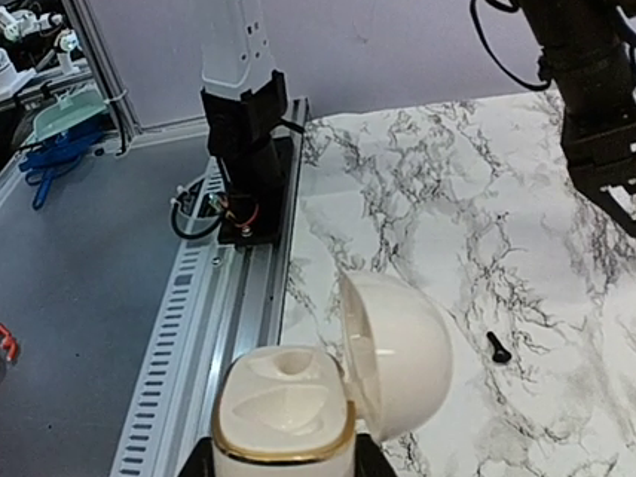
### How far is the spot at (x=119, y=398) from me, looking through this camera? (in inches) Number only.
16.5

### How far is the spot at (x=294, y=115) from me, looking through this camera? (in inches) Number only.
29.2

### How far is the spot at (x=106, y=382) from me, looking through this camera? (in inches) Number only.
17.1

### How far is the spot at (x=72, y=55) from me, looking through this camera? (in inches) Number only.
42.5

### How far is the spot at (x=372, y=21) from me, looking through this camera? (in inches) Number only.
26.5

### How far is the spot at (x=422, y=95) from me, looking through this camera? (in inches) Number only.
29.5

